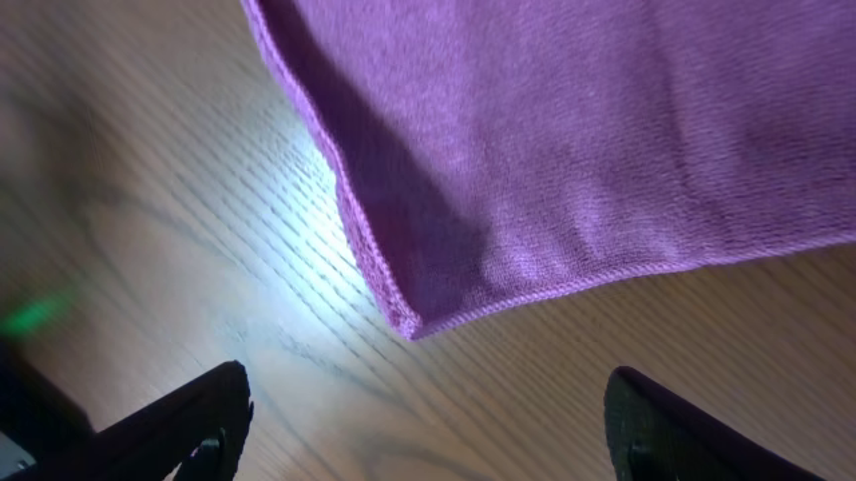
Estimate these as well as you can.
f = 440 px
(1) Would a 5 cm advance of the TCP along its approach vector fall short of the purple cloth near (578, 144)? (yes/no)
Solution: yes
(2) how far left-right is the purple cloth near (578, 144) relative to the hand
Solution: Estimate: 5 cm to the right.
(3) Which vertical way does the arm shift, in its camera's picture, to aim straight at the purple cloth near (578, 144)?
Solution: That's a move up.
